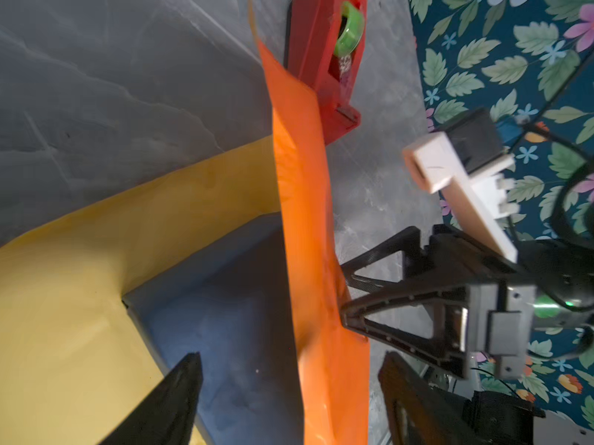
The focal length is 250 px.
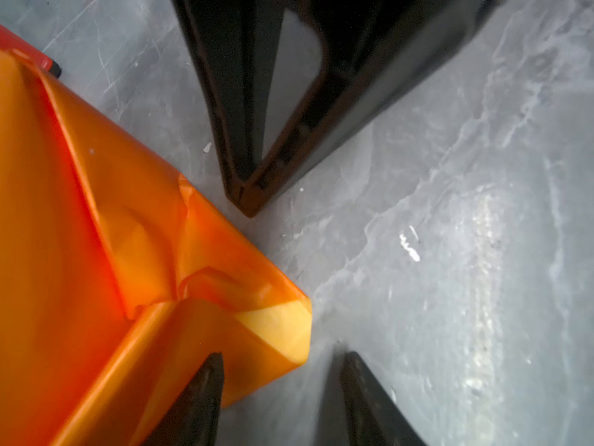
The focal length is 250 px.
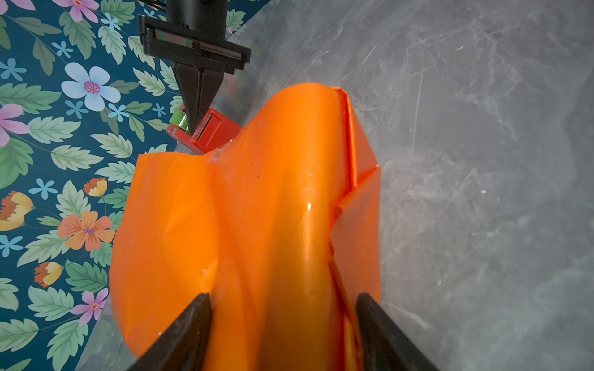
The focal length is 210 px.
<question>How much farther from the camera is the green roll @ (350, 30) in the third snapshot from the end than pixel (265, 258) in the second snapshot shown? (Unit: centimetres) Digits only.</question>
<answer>12.9</answer>
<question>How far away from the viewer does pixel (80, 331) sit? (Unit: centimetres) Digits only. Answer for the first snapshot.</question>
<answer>14.7</answer>
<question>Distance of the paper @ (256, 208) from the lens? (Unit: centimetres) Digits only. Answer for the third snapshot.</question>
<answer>8.8</answer>
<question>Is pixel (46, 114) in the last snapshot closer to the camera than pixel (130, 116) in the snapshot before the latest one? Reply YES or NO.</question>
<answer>NO</answer>
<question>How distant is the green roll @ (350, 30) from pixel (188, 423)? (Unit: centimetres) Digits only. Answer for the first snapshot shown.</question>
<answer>29.9</answer>
